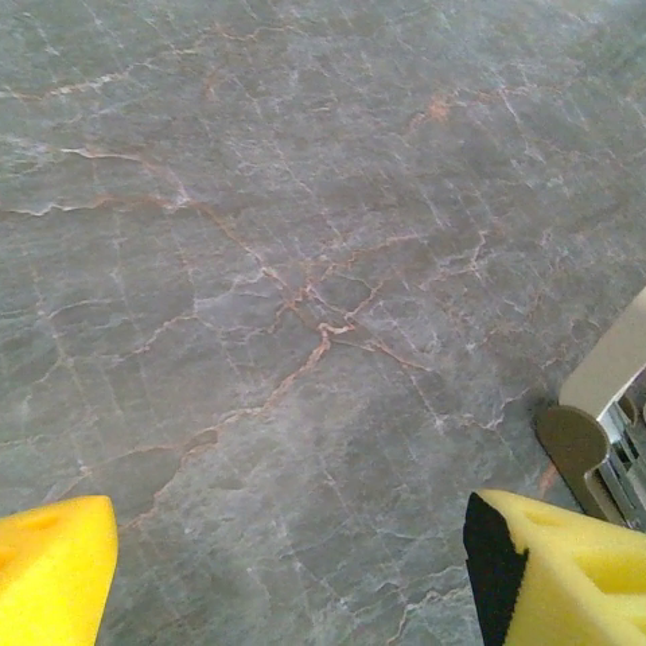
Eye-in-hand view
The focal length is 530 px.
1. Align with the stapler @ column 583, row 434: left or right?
right
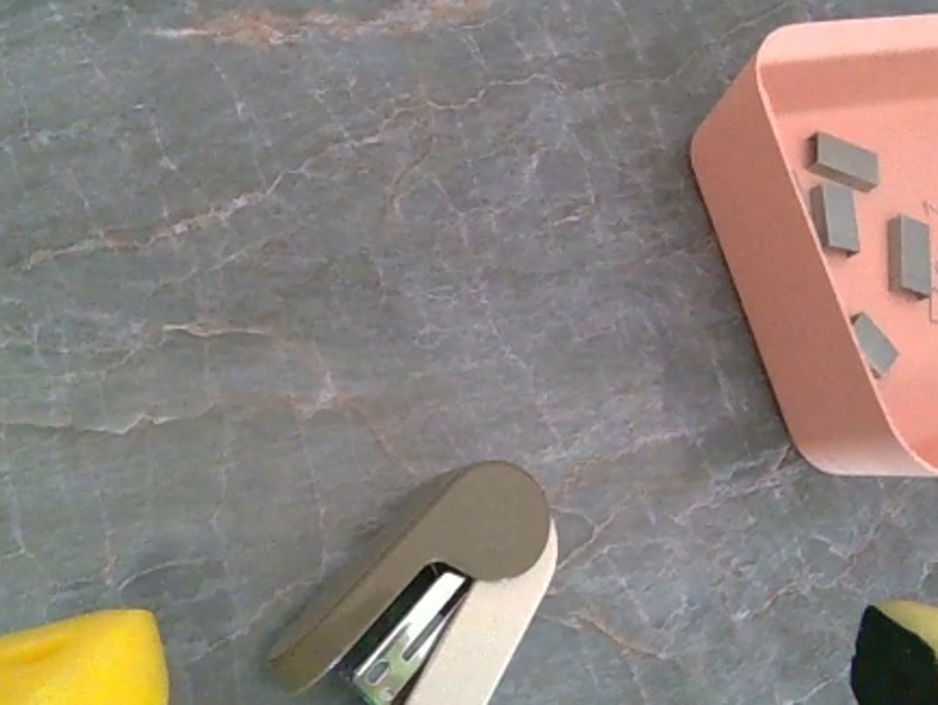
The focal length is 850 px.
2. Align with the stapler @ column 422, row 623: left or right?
left
